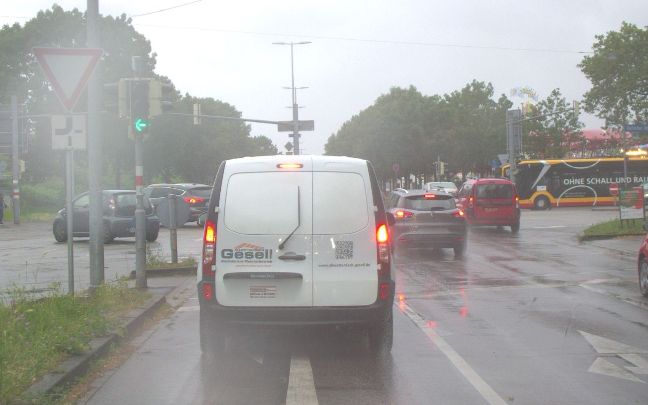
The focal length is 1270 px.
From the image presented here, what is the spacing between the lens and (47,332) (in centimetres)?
1132

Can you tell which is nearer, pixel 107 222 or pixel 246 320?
pixel 246 320

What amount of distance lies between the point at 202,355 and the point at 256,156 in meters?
1.70

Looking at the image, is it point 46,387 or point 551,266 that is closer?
point 46,387

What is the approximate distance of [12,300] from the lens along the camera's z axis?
13.3 metres

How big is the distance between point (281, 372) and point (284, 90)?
2338 mm

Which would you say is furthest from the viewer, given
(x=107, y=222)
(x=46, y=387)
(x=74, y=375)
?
(x=107, y=222)

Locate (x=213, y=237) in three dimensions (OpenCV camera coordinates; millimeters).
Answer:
(-1069, 337, 12218)

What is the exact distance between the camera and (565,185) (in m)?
80.1

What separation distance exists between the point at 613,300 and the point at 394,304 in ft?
23.5

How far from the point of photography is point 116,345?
36.5 feet

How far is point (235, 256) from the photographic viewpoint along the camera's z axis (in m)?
10.6

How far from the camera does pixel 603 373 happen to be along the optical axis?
10289 millimetres

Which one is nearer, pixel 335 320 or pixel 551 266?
pixel 335 320

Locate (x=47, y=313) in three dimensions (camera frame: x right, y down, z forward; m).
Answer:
(-2.65, 1.05, 12.15)

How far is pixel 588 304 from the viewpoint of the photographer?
54.6ft

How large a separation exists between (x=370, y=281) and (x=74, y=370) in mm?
2654

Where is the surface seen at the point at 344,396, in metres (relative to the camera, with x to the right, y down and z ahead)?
(0.17, 1.60, 10.55)

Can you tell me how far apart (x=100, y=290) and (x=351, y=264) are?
459 centimetres

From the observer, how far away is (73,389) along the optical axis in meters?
8.93

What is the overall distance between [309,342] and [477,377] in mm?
1410

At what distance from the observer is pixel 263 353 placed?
1084 centimetres

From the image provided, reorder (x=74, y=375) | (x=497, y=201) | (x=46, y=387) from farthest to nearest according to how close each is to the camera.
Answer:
1. (x=497, y=201)
2. (x=74, y=375)
3. (x=46, y=387)
